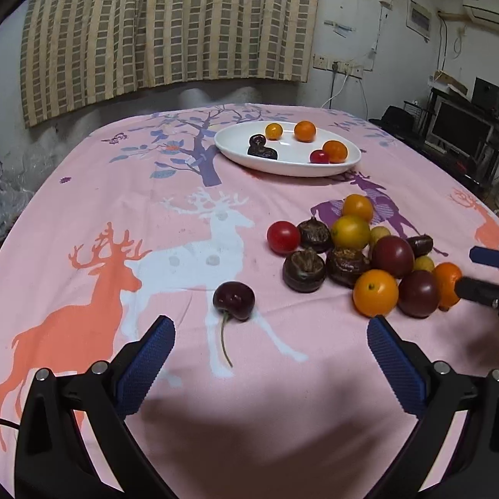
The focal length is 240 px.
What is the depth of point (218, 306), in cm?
15.6
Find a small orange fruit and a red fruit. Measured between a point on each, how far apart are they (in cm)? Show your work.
Small orange fruit: pixel (376, 291), depth ≈ 15.7 cm
Red fruit: pixel (283, 234), depth ≈ 20.8 cm
Gap across the image ≈ 7.9 cm
Depth gap = 20.8 − 15.7 = 5.1 cm
Distance = √(gap across the image² + depth gap²) = √(7.9² + 5.1²) = 9.4 cm
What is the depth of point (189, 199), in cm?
27.3
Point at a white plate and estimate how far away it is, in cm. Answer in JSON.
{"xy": [231, 139], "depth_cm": 39.8}
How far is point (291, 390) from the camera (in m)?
0.131
